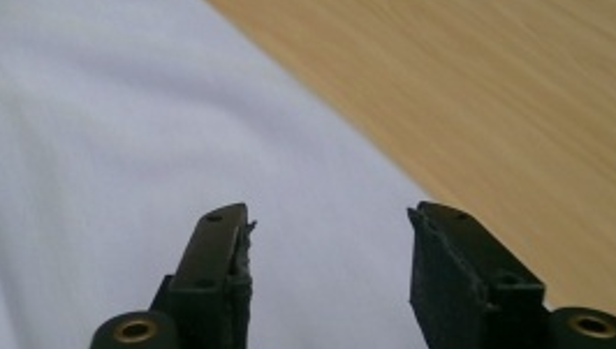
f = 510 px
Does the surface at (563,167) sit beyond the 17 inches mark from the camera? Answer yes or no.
No.
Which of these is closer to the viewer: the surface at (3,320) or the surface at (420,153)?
The surface at (3,320).
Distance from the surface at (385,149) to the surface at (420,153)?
About 0.7 inches.
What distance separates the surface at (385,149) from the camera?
About 10.2 inches.
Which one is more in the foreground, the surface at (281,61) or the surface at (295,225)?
The surface at (295,225).
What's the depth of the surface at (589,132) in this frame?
About 11.2 inches.
